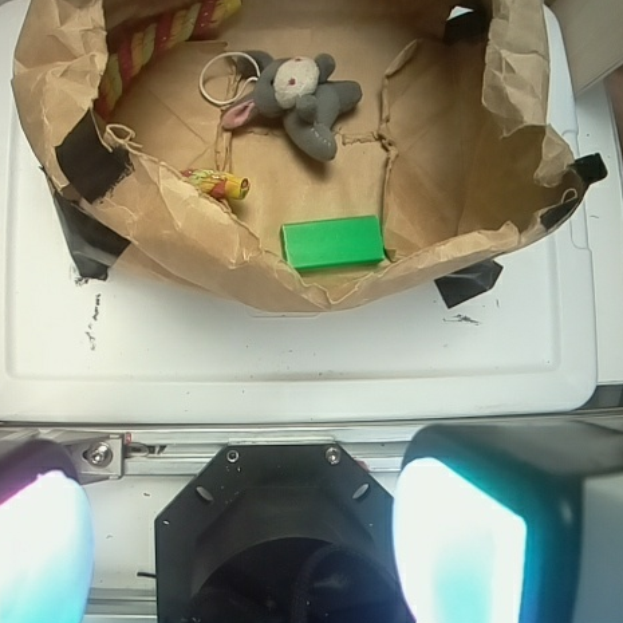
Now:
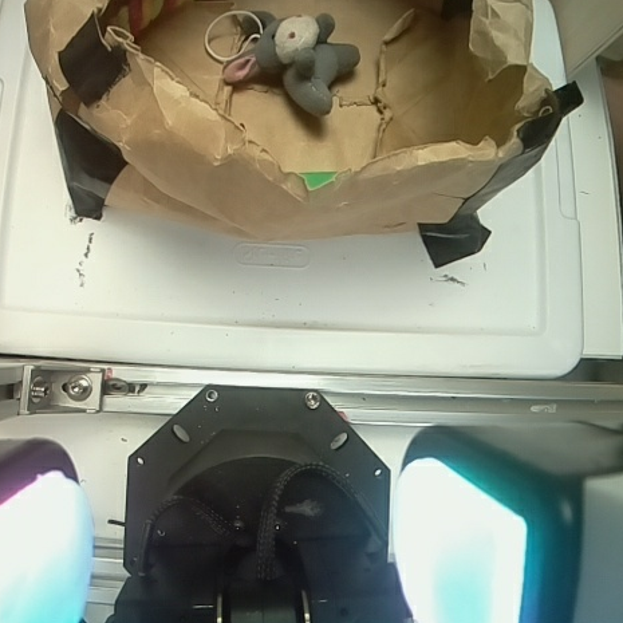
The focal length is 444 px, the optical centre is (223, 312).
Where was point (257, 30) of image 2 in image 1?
[254, 71]
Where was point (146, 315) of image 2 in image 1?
[160, 375]
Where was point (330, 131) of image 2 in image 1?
[334, 173]
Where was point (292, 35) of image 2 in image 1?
[292, 82]
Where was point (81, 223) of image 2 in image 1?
[86, 284]
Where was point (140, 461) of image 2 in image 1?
[166, 523]
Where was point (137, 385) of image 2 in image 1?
[156, 446]
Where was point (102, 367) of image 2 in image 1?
[120, 432]
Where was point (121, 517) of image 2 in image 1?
[150, 571]
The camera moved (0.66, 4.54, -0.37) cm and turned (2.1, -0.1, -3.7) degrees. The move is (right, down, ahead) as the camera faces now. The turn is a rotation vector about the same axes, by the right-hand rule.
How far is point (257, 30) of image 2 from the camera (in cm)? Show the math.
In image 1: (254, 71)
Lens distortion: too large to triangulate
Estimated depth ≈ 28.4 cm
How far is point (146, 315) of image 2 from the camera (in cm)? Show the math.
In image 1: (160, 375)
Lens distortion: small
Corrected for the turn = (160, 375) rotated by (-2.1, 0.1, 3.7) degrees = (156, 387)
Disparity in y = 387 - 315 = 72 px
Pixels from centre = 387 - 312 = 75 px
Depth = (focal length × move down - pixels from centre × move ahead) / disparity = (444 × 4.54 - 75 × (-0.37)) / 72 = (2015.76 - (-27.75)) / 72 = 2043.51 / 72 = 28.4 cm
